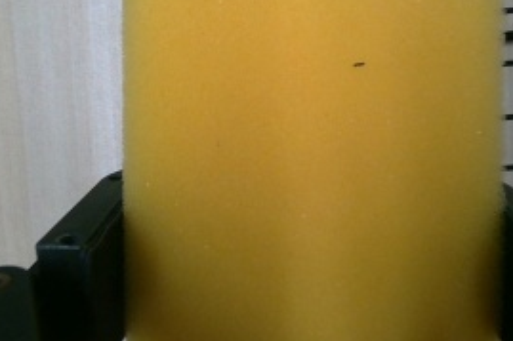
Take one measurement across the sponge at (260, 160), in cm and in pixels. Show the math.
Physical size ≈ 6.2 cm
Opposite edges: (124, 160), (500, 160)
Size in pixels = 500 - 124 = 376 px
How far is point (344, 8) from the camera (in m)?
0.061
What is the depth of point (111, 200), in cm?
7.6
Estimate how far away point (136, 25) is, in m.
0.066
